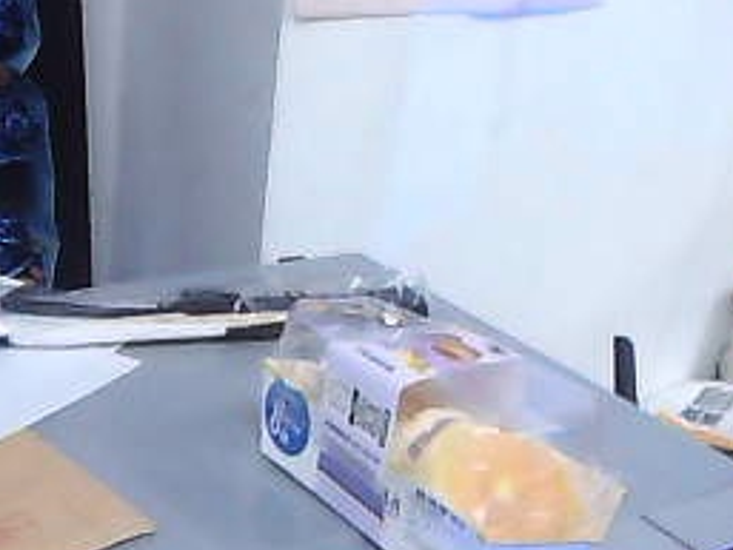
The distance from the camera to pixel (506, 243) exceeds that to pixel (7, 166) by 221 mm.
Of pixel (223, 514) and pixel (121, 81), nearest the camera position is pixel (223, 514).
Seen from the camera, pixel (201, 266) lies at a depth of 897 mm.
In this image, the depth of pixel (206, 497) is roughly 468 mm.
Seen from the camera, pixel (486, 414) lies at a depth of 457 mm.
